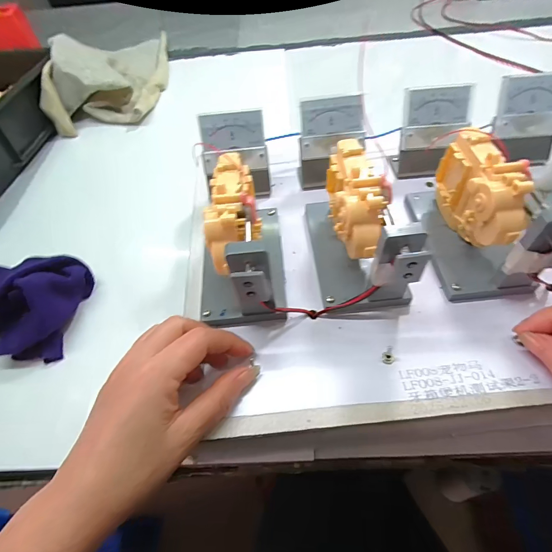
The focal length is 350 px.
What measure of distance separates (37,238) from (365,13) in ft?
2.727

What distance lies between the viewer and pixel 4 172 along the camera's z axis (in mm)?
497

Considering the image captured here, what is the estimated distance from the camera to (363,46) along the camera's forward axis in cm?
70.8

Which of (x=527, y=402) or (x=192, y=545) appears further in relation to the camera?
(x=192, y=545)

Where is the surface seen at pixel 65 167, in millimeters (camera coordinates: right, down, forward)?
(-331, -171, 545)

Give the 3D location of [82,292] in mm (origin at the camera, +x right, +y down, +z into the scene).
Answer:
(-207, 18, 369)

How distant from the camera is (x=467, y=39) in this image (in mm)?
688

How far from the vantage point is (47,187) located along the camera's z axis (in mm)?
517

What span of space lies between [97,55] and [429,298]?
72.1 centimetres

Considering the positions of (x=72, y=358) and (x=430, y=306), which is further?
(x=72, y=358)

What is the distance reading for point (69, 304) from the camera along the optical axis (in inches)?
14.10

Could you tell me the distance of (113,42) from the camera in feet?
3.611

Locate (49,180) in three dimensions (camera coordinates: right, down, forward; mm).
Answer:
(-343, -145, 524)

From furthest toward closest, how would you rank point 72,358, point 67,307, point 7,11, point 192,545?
point 192,545
point 7,11
point 72,358
point 67,307

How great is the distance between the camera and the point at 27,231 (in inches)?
18.79

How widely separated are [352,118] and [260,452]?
1.021ft

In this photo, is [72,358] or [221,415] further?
[72,358]

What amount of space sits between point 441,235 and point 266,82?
1.728 ft

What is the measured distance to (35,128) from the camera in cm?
56.4

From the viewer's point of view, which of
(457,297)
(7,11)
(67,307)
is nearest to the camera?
(457,297)

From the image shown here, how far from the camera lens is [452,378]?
24.1 cm

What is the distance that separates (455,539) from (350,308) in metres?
0.908

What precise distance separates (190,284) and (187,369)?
9.7cm
